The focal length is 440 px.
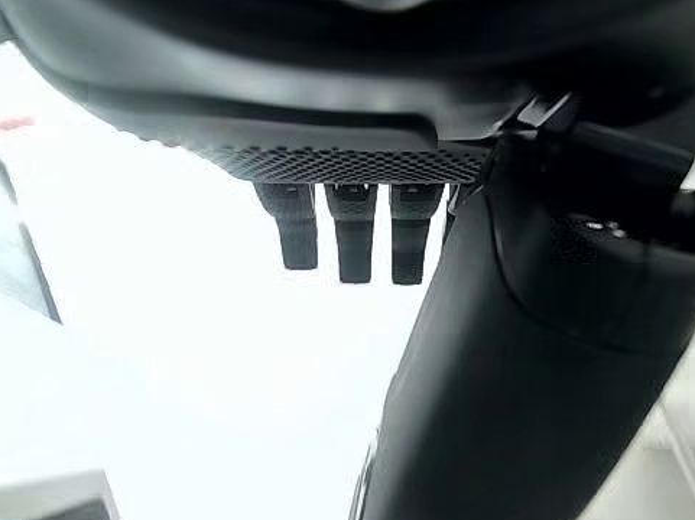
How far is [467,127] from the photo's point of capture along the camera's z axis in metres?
0.06

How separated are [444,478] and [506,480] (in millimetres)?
11

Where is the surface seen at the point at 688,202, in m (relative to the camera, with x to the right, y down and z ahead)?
(0.049, -0.008, 0.059)

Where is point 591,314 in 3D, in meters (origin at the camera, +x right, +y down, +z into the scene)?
(0.033, 0.007, 0.057)

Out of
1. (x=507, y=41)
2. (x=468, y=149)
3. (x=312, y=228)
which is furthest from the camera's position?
(x=312, y=228)

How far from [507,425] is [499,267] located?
1.06 inches

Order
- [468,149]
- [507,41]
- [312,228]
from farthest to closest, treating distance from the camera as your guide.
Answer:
[312,228]
[468,149]
[507,41]

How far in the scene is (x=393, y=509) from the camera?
0.09 m

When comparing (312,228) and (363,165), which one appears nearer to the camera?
(363,165)

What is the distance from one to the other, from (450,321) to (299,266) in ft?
0.31

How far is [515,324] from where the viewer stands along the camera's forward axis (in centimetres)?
6.1

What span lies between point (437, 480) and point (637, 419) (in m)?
0.04

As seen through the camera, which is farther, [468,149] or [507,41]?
[468,149]

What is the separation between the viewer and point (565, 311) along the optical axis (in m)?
0.06

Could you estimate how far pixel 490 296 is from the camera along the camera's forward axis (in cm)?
6.1

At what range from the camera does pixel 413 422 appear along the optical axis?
0.08m

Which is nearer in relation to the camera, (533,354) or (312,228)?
(533,354)

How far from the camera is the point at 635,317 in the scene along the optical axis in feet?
0.18

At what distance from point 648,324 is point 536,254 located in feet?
0.06

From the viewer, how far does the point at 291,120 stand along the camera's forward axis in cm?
6.2

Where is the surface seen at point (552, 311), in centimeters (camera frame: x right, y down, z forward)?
(2.8, 0.7, 5.8)

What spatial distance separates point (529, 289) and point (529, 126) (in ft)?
0.07

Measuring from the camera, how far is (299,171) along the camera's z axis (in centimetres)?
9.1
